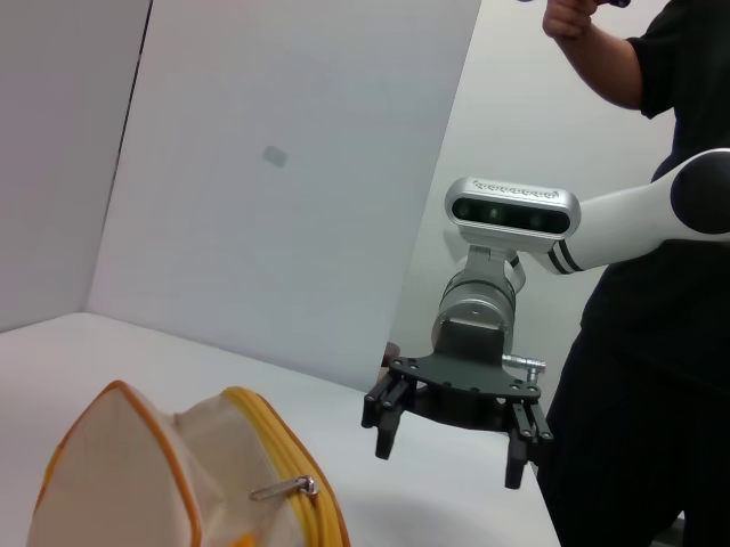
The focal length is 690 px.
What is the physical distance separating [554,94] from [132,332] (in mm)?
1190

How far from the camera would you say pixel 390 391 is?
0.46 m

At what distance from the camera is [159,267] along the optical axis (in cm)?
93.4

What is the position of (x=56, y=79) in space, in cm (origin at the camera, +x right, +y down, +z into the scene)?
(-31.8, -20.9, 74.1)

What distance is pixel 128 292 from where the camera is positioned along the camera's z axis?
0.94m

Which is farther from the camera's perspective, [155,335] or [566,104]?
[566,104]

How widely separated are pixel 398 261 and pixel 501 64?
95.5 cm

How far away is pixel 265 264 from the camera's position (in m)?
0.92

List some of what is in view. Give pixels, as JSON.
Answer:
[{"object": "bag", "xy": [138, 480]}]

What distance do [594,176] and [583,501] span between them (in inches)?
37.53

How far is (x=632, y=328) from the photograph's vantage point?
0.90 meters

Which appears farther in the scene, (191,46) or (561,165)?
(561,165)

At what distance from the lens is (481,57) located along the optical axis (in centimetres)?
166.9

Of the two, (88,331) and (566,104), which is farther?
(566,104)

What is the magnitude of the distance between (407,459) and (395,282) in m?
0.26

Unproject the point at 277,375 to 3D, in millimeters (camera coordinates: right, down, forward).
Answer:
(-101, 126, 884)

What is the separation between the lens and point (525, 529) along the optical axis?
63.2cm

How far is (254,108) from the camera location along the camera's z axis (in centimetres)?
89.0
